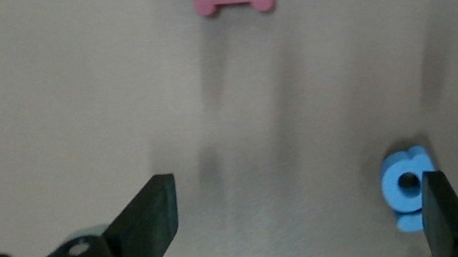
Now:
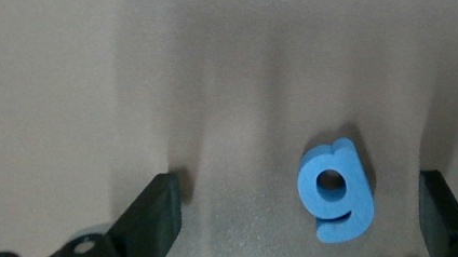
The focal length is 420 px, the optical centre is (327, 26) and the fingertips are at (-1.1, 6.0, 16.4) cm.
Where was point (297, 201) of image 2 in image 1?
[381, 198]
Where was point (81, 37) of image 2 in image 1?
[203, 68]
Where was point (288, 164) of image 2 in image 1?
[372, 168]
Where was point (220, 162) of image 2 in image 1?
[316, 168]
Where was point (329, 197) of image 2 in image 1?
[408, 194]
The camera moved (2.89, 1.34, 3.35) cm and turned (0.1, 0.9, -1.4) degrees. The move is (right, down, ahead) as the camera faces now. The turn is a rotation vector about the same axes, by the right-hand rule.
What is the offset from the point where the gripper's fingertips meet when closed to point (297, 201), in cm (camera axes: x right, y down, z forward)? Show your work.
Match in image 1: (381, 198)
Lens distortion: small
Corrected for the turn = (381, 198) rotated by (-0.1, -0.9, 1.4) degrees = (370, 200)
Disparity in x = 370 - 297 = 73 px
Pixels from centre = 370 - 327 = 43 px
Depth = (focal length * move right - pixels from centre * move ahead) / disparity = (420 * 2.89 - 43 * 3.35) / 73 = (1213.8 - 144.05) / 73 = 1069.75 / 73 = 14.7 cm
Right of the camera = (x - centre x) * depth / focal length = (297 - 327) * 14.7 / 420 = -1.1 cm
Down from the camera = (y - centre y) * depth / focal length = (201 - 26) * 14.7 / 420 = 6.1 cm
Offset = (right, down, depth) - fingertips = (-1.1, 6.1, 14.7) - (-1.1, 6.0, 16.4) = (0.0, 0.1, -1.7) cm
Between the fingers? yes
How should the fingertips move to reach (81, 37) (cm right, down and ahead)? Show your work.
Match in image 1: (203, 68)
Lens distortion: small
Corrected for the turn = (203, 68) rotated by (-0.1, -0.9, 1.4) degrees = (195, 66)
Disparity in x = 195 - 81 = 114 px
Pixels from centre = 195 - 327 = -132 px
Depth = (focal length * move right - pixels from centre * move ahead) / disparity = (420 * 2.89 - (-132) * 3.35) / 114 = (1213.8 - (-442.2)) / 114 = 1656 / 114 = 14.5 cm
Right of the camera = (x - centre x) * depth / focal length = (81 - 327) * 14.5 / 420 = -8.5 cm
Down from the camera = (y - centre y) * depth / focal length = (37 - 26) * 14.5 / 420 = 0.4 cm
Offset = (right, down, depth) - fingertips = (-8.5, 0.4, 14.5) - (-1.1, 6.0, 16.4) = (-7.4, -5.6, -1.9) cm
Between the fingers? no
